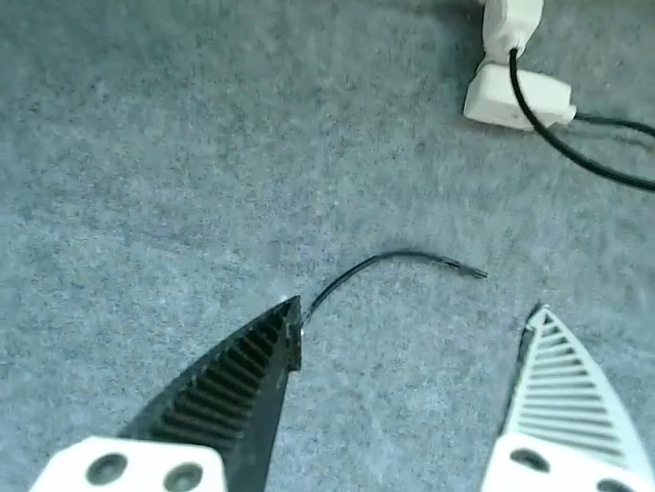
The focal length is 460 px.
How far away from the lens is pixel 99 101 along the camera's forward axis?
0.868 ft

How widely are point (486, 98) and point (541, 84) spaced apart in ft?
0.088

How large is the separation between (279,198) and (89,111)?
0.389 feet

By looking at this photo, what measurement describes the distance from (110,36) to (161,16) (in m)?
0.031

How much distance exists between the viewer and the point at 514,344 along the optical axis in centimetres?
27.2

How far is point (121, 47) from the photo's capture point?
10.42 inches

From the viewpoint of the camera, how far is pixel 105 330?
26.7 centimetres

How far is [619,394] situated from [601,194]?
0.389 feet

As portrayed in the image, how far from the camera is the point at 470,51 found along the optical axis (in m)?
0.269

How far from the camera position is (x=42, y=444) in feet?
0.886

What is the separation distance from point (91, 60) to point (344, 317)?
0.675 ft

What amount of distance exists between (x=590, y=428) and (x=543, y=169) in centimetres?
21.8

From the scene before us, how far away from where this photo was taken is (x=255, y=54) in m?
0.266

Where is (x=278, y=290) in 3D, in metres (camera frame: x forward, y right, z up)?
(0.268, -0.028, -0.025)

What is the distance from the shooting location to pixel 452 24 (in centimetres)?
26.9

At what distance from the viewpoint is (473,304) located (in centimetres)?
27.1

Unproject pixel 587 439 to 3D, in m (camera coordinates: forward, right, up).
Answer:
(0.080, 0.045, -0.033)

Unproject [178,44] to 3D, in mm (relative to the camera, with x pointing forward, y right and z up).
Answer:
(265, -85, 116)
